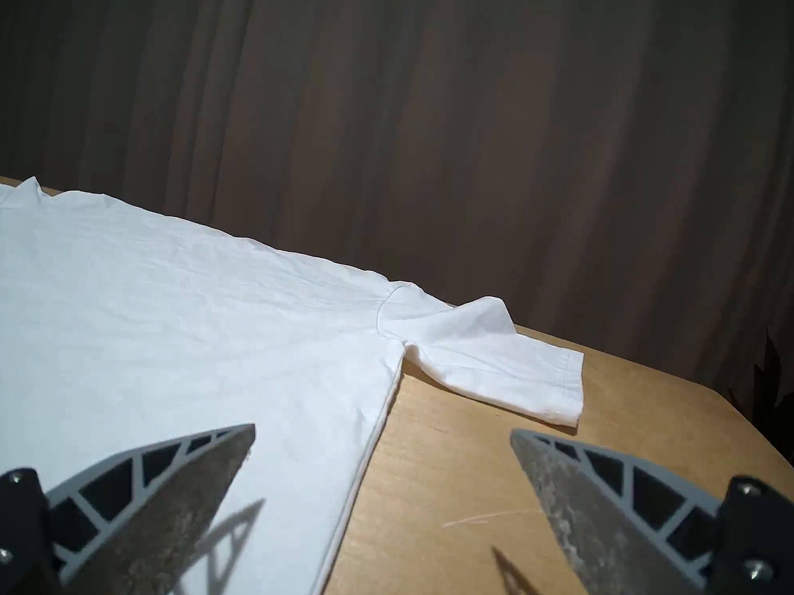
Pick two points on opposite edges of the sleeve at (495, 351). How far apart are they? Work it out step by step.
Real size ≈ 17.8 cm
Edges: (378, 314), (581, 378)
Size in the image = √((581 - 378)² + (378 - 314)²) = 213 px
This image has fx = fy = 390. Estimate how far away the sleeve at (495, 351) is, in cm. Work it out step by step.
Depth = focal length × real size / size in the image = 390 × 17.8 / 213 = 32.6 cm
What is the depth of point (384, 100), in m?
0.91
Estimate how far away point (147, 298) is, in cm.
25.5
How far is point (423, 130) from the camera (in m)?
0.92
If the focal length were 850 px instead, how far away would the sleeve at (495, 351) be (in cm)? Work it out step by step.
Depth = focal length × real size / size in the image = 850 × 17.8 / 213 = 71.0 cm
